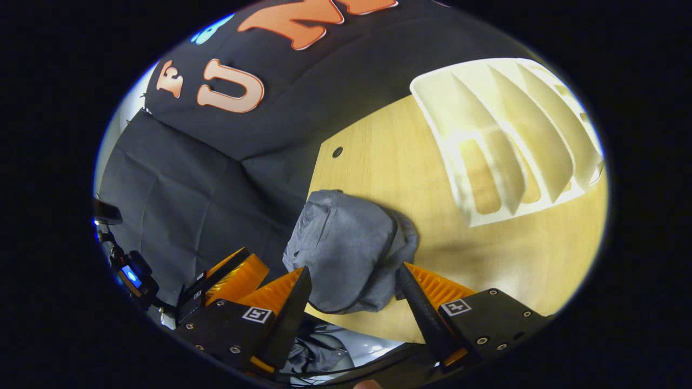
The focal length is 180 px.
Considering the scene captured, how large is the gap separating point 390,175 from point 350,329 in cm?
42.7

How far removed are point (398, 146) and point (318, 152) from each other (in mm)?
506

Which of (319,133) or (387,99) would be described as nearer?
(387,99)

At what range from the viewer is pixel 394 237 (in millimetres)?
260

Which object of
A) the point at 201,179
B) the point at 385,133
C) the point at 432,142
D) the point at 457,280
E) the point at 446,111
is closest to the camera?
the point at 457,280

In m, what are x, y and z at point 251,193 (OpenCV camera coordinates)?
(-0.558, -0.035, 0.905)

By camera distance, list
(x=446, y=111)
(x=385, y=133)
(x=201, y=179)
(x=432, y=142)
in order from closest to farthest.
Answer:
(x=446, y=111) → (x=432, y=142) → (x=385, y=133) → (x=201, y=179)

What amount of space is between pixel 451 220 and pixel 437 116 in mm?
206

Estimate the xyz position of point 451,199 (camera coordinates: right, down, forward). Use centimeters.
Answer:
(19.1, 0.1, 27.5)

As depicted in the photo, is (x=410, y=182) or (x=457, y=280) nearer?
(x=457, y=280)

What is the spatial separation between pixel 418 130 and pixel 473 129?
168mm

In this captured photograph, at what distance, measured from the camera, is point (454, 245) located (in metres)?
0.23

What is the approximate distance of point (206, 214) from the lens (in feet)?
2.43

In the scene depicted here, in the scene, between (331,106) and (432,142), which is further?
(331,106)

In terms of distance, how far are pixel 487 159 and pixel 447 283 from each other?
283 mm

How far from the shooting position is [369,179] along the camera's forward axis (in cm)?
46.1

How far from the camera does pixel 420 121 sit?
410mm

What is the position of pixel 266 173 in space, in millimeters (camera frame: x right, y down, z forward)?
(-476, -174, 947)

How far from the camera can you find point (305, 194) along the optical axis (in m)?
1.08

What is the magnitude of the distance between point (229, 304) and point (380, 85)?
644mm

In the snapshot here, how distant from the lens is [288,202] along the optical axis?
1071 mm

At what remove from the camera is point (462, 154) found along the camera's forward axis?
280 mm

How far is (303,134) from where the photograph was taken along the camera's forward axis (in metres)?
0.71
